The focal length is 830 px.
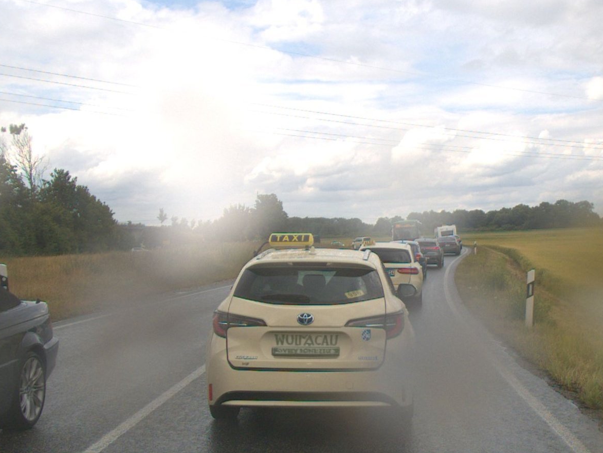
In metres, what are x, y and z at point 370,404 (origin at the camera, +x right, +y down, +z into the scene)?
(0.53, 1.30, 6.35)

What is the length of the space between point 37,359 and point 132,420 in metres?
0.92

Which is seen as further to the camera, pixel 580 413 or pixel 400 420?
pixel 580 413

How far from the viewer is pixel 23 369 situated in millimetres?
6784

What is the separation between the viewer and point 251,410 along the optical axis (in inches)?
242

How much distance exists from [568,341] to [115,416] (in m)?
6.46

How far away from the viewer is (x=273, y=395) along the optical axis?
242 inches

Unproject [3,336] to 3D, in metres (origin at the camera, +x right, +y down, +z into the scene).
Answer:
(-2.22, 0.78, 6.36)

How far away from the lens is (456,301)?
20915 mm

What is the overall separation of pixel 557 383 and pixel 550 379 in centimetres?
33

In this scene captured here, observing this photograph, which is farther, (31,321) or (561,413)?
(561,413)

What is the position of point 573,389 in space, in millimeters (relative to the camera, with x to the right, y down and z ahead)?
(2841, 1626, 8472)

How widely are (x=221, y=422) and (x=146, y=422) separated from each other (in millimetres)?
1051

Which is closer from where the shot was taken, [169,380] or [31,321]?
[31,321]

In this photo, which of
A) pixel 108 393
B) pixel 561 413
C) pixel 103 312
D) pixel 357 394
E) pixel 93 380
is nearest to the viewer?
pixel 357 394

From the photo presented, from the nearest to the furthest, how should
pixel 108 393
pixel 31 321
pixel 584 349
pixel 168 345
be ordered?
1. pixel 31 321
2. pixel 108 393
3. pixel 584 349
4. pixel 168 345

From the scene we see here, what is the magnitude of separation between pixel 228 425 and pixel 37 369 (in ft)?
5.79

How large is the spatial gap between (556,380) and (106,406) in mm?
4835

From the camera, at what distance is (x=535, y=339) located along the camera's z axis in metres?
11.5

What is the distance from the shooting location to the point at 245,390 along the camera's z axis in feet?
20.0

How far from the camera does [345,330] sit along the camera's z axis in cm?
614

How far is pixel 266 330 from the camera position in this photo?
6203mm

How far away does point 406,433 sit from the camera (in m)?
6.41
